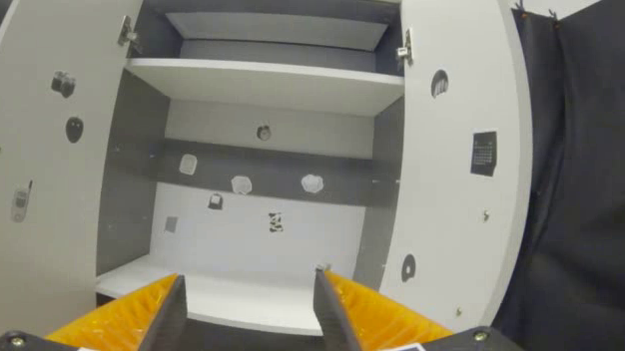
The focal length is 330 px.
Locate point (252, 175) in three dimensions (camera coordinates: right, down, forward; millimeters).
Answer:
(-90, 0, 472)

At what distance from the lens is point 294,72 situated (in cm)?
30.7

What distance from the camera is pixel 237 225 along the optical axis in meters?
0.469

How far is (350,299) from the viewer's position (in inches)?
4.93

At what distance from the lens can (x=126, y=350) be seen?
0.071 metres

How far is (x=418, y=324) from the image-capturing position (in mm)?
100

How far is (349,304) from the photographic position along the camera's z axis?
121 millimetres

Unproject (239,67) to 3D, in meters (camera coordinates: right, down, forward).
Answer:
(-0.074, -0.128, 0.308)

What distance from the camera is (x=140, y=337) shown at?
0.266 ft

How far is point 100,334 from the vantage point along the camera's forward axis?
0.249 feet

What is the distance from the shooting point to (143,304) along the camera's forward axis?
10.6cm

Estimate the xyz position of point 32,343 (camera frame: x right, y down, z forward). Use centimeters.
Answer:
(-7.2, 5.8, 5.1)
